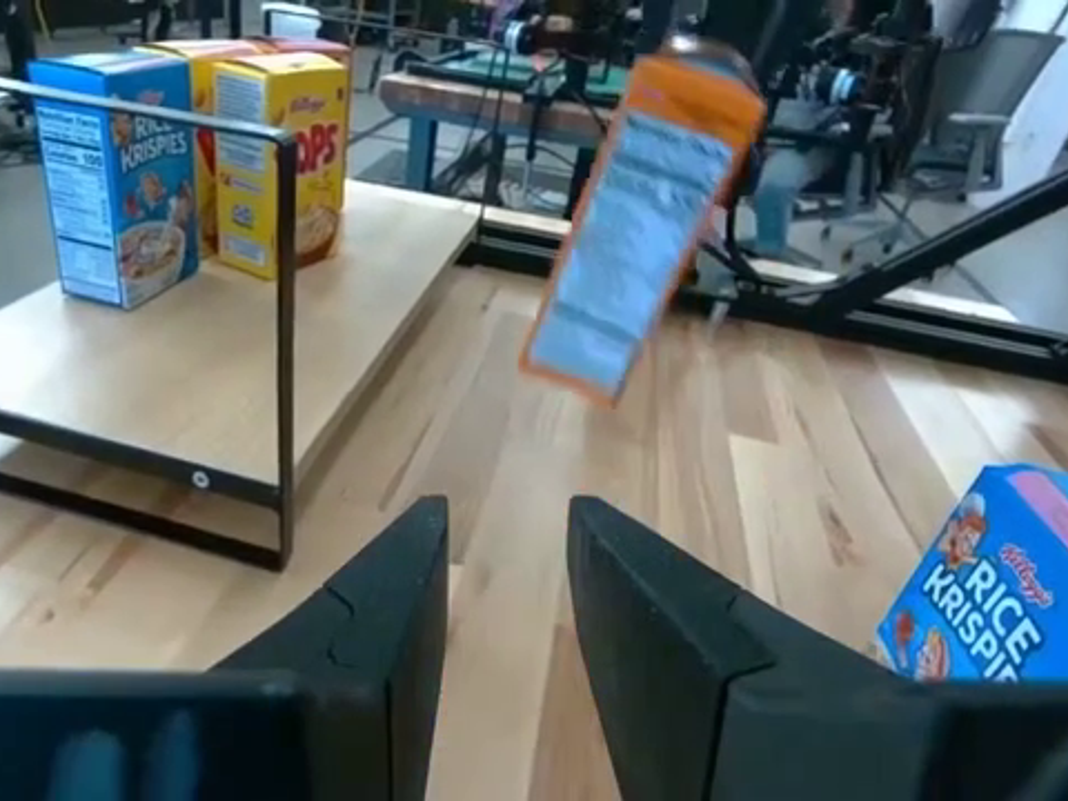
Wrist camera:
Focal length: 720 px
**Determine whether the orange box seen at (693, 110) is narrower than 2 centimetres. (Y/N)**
N

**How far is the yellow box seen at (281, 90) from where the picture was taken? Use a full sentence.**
The distance between the camera and the yellow box seen at (281, 90) comes out to 39.8 centimetres.

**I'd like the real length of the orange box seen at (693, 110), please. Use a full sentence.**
The physical length of the orange box seen at (693, 110) comes to roughly 12.7 centimetres.

